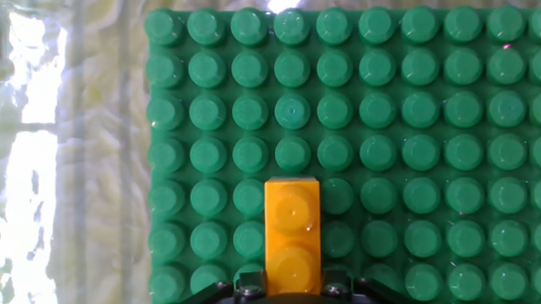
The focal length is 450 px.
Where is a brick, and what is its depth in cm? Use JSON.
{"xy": [293, 226], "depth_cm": 23.9}
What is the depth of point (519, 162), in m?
0.33
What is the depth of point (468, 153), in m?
0.33
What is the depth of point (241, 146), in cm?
33.1
